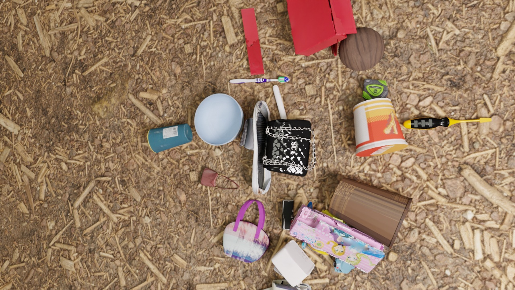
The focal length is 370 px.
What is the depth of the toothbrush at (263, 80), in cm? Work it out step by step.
Opposite edges: (229, 80), (289, 79)
True size parallel to the image plane ~ 17.7 cm
Size in the image = sqrt((289 - 229)**2 + (80 - 79)**2) = 60 px
Distance = focal length * true size / size in the image = 370 * 17.7 / 60 = 109.2 cm
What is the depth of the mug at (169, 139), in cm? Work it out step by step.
Opposite edges: (147, 141), (192, 134)
True size parallel to the image plane ~ 14.0 cm
Size in the image = sqrt((192 - 147)**2 + (141 - 134)**2) = 46 px
Distance = focal length * true size / size in the image = 370 * 14.0 / 46 = 112.6 cm
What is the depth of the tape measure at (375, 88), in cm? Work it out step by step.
Opposite edges: (363, 89), (388, 89)
True size parallel to the image plane ~ 6.6 cm
Size in the image = 388 - 363 = 25 px
Distance = focal length * true size / size in the image = 370 * 6.6 / 25 = 97.7 cm
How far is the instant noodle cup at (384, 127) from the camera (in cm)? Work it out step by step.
Opposite edges: (380, 97), (380, 154)
True size parallel to the image plane ~ 14.3 cm
Size in the image = 154 - 97 = 57 px
Distance = focal length * true size / size in the image = 370 * 14.3 / 57 = 92.8 cm
